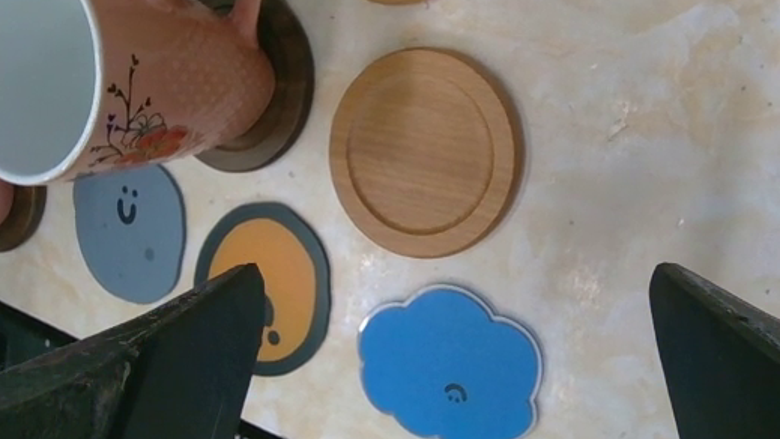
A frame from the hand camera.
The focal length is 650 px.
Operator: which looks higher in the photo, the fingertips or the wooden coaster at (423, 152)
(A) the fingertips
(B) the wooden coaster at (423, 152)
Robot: B
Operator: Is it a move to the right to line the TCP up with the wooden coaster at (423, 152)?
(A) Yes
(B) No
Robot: B
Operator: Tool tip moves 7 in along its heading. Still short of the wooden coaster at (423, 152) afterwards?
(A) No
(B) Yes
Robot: A
